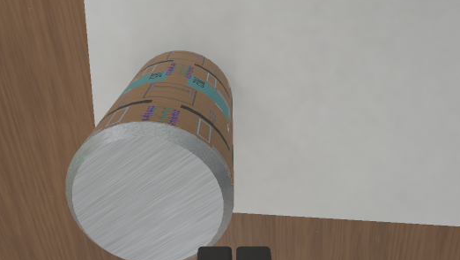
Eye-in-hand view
Is the can at [159, 164] nearer to the camera than the point at [371, 15], or the other way round? Reply in plain English.
=> It looks like the can at [159, 164] is nearer.
Is the point at [93, 175] nearer to the camera than the point at [316, 139], or the other way round? Reply in plain English.
=> It looks like the point at [93, 175] is nearer.
Is the point at [132, 105] nearer to the camera than the point at [286, 99], or the other way round? Reply in plain English.
=> It looks like the point at [132, 105] is nearer.
Is the point at [354, 128] nearer to the camera than the point at [197, 140], or the other way round? Reply in plain English.
=> It looks like the point at [197, 140] is nearer.
